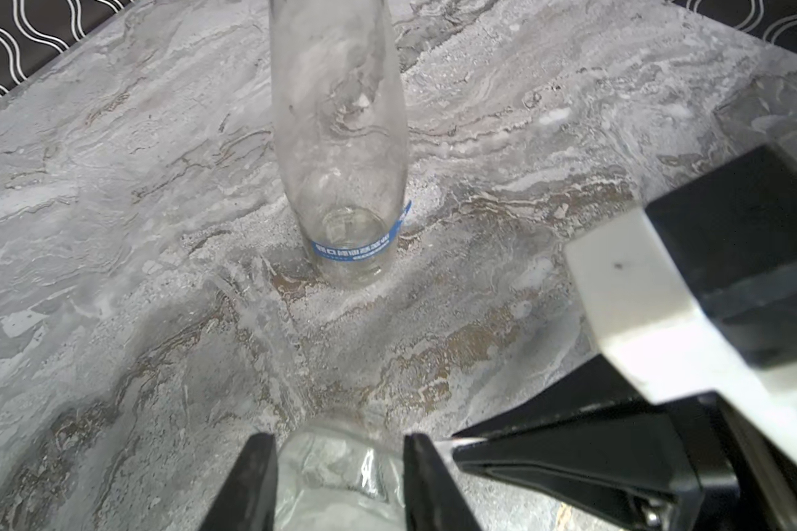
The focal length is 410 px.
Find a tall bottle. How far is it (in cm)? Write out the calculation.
Position in the image: (339, 125)
Edge pixels: (272, 84), (399, 77)
Size in pixels = sqrt((399 - 272)^2 + (84 - 77)^2) = 127 px
Real size ≈ 5.4 cm
Distance = focal length * real size / size in pixels = 410 * 5.4 / 127 = 17.4 cm
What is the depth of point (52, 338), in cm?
33.5
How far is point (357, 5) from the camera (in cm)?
14.4
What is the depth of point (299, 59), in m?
0.158
